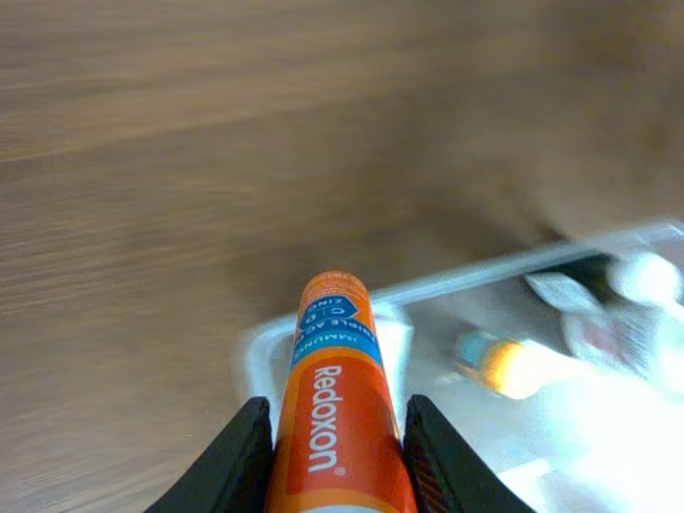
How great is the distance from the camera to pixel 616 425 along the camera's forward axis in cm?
41.7

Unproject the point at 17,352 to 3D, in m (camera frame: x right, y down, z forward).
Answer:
(-0.230, 0.068, 0.325)

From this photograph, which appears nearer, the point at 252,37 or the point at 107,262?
the point at 107,262

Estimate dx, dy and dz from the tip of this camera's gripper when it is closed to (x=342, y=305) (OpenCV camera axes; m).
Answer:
(0.001, -0.019, 0.045)

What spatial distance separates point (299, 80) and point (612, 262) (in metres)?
0.27

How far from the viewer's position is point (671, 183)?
0.43 meters

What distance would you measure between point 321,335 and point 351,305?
2.2cm

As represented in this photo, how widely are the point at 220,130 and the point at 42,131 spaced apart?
125mm

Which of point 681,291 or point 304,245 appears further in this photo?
point 681,291

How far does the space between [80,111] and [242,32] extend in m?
0.14

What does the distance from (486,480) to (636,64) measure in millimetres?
498

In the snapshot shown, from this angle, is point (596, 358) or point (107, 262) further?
point (596, 358)

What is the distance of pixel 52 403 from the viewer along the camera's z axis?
0.33 meters

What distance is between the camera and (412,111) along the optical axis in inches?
15.20

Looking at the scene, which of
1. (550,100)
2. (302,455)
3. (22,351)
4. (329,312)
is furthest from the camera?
(550,100)

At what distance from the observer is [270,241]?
36.1cm

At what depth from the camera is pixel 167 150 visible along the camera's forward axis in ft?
1.14

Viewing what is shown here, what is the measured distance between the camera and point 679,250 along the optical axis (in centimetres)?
43.5

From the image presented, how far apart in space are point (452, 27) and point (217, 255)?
0.28 metres

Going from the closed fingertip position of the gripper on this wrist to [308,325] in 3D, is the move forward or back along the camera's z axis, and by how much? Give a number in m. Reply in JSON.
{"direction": "forward", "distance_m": 0.037}

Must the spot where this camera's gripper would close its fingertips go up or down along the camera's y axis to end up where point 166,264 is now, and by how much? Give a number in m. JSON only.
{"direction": "up", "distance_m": 0.028}

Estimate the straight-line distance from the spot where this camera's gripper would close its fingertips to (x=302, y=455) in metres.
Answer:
0.02

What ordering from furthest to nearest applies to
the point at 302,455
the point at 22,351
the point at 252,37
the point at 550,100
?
1. the point at 550,100
2. the point at 252,37
3. the point at 22,351
4. the point at 302,455

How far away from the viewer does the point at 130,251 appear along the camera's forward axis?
341 millimetres

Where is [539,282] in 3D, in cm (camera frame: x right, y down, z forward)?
(16.2, 2.2, 37.8)

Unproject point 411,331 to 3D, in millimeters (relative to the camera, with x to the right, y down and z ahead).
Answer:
(57, 62, 381)

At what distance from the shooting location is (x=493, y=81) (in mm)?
402
